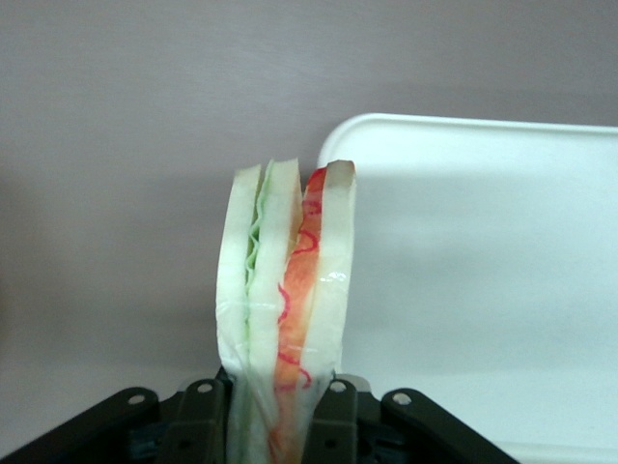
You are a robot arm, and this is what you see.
- What distance is the triangular cream-bread sandwich at <285, 319> from the camera at, in centimetres?
- Depth: 12.4 cm.
- Any idea how far the triangular cream-bread sandwich at <285, 319> is from the spot at <453, 312>, in centimetres?
- ~18.7 cm
- What depth would a depth sensor at the camera report for the spot at <453, 312>, in centimetres?
- I'd estimate 27.1 cm.
- More than 20 cm between the camera and the spot at <344, 163>? (Y/N)
- N
- How far is the spot at <344, 163> located from the spot at <529, 82>, in centimetres?
- It's about 15.0 cm.
